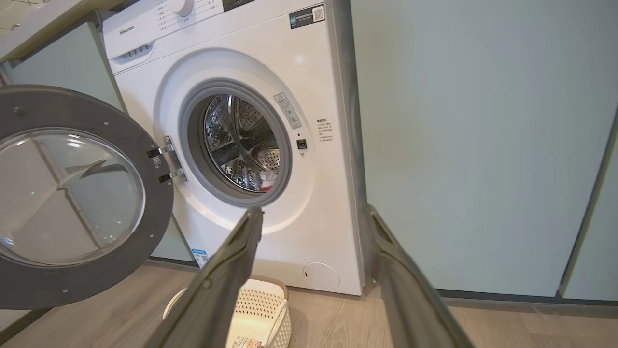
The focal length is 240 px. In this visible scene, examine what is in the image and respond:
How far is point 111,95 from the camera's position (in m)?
0.64

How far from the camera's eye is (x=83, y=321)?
2.634 feet

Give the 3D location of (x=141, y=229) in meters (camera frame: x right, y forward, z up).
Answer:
(-0.436, 0.594, -0.144)

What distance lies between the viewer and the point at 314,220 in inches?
23.73

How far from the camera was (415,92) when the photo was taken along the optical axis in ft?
1.39

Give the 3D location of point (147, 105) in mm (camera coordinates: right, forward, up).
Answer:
(-430, 609, 181)

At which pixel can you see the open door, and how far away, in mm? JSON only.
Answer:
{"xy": [73, 193], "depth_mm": 488}

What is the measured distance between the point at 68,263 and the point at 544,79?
97.6cm

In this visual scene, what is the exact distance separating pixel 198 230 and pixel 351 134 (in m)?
0.60

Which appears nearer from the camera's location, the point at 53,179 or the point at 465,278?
the point at 53,179

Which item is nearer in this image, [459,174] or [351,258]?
[459,174]

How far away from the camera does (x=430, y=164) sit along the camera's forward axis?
0.47 meters

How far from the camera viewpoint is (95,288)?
517mm

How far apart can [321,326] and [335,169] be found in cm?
43.8

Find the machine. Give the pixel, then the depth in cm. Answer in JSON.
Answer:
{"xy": [309, 203], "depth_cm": 58.4}

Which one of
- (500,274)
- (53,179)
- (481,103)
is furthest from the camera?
(500,274)

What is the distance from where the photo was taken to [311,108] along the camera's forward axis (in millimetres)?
482

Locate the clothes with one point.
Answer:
(266,185)

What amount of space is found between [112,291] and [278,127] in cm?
102.5

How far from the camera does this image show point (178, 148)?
662 mm
